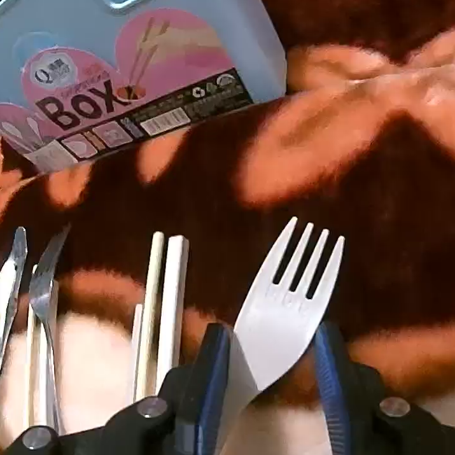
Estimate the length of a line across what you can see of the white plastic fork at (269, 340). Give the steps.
Real span: about 2.4 cm
Endpoints: (235, 324), (301, 355)
Span in pixels = sqrt((301 - 235)^2 + (355 - 324)^2) = 73 px
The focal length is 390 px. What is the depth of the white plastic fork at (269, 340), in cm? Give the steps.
Depth = focal length * real span / span in pixels = 390 * 2.4 / 73 = 12.8 cm
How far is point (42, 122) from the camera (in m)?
0.19
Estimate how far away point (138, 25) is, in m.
0.14
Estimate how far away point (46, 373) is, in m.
0.16
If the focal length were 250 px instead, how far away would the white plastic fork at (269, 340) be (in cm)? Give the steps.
Depth = focal length * real span / span in pixels = 250 * 2.4 / 73 = 8.2 cm
